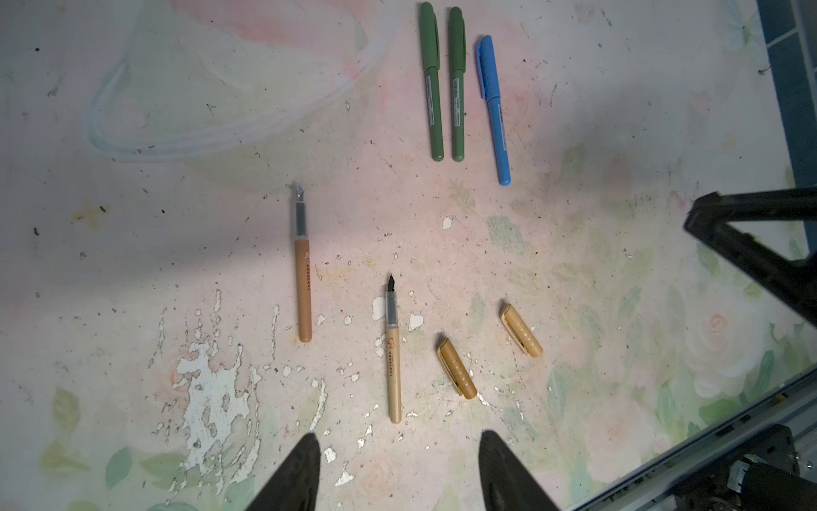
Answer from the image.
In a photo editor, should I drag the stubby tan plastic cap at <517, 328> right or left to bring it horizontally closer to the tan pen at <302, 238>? Left
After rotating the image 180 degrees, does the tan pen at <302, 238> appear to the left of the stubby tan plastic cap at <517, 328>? No
